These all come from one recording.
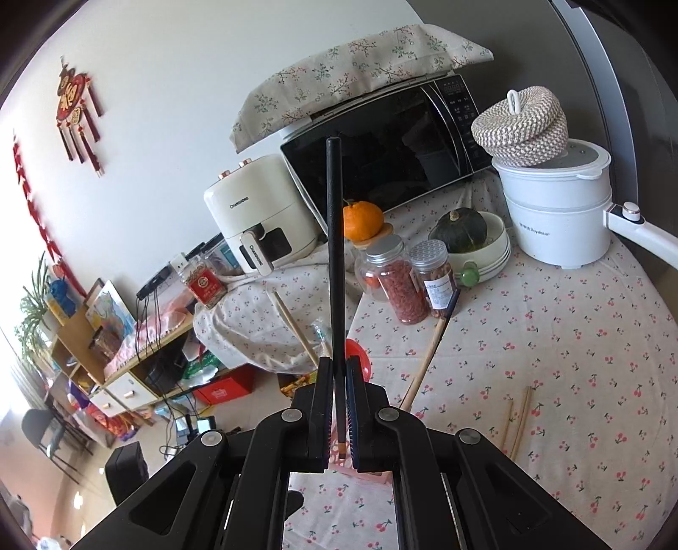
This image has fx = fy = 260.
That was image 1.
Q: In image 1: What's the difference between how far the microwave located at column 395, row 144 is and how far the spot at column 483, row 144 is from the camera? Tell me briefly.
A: Something like 17.7 centimetres.
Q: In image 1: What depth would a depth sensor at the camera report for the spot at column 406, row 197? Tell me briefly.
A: It's about 54.3 centimetres away.
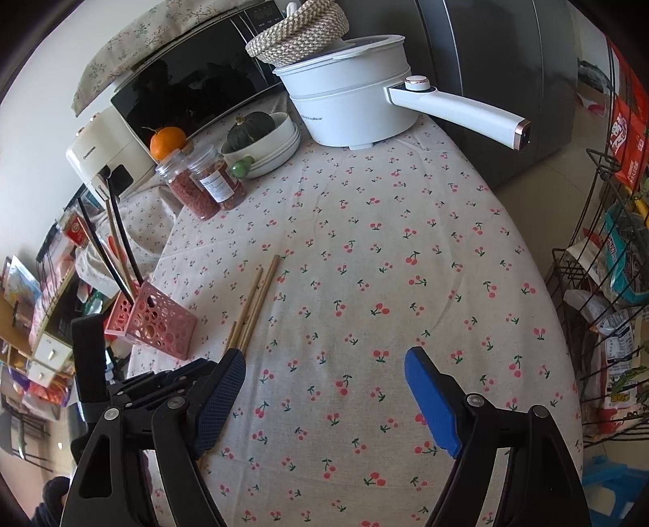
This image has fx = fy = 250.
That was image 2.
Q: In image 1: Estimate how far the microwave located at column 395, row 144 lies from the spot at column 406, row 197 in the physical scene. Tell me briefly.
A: About 12.5 centimetres apart.
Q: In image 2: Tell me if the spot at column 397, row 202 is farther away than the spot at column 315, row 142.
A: no
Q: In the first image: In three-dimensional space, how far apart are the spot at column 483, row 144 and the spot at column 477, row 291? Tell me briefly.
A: approx 24.7 centimetres
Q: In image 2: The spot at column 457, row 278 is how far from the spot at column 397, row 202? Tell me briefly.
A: ~12.9 centimetres
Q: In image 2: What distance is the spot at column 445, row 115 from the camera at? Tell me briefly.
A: Close to 23.2 centimetres.
